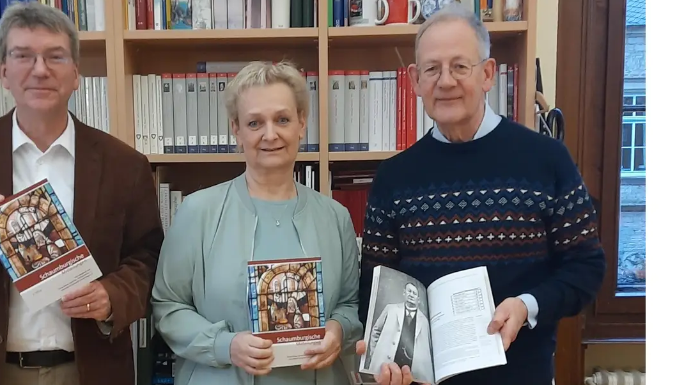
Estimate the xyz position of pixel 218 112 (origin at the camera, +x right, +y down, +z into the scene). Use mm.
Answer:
(-463, -301, 2002)

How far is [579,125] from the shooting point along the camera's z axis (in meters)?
2.29

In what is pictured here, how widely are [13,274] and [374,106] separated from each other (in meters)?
1.35

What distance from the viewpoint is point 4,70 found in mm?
1291

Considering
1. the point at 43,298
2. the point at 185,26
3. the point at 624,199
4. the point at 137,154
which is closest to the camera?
the point at 43,298

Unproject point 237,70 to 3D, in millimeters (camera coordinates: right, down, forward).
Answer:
(-413, -481, 2108)

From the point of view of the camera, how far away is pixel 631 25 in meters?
2.27

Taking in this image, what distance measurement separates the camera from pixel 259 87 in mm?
1340

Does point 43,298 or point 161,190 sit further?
point 161,190

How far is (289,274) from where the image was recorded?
128cm

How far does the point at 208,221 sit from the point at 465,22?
80 centimetres

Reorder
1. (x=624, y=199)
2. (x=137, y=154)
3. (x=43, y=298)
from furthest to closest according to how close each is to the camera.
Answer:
1. (x=624, y=199)
2. (x=137, y=154)
3. (x=43, y=298)

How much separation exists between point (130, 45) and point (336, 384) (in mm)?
1403

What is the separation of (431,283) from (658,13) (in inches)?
33.8

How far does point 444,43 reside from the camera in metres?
1.35

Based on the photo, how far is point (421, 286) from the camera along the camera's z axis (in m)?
1.36

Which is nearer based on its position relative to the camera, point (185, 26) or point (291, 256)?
point (291, 256)

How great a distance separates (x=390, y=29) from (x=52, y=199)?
1.26m

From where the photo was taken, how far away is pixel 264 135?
4.35ft

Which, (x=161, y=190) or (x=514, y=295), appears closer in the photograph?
(x=514, y=295)

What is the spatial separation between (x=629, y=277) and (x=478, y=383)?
4.23 feet

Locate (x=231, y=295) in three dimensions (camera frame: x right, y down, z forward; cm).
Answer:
(-28, 26, 131)

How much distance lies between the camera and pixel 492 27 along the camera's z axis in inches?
77.6
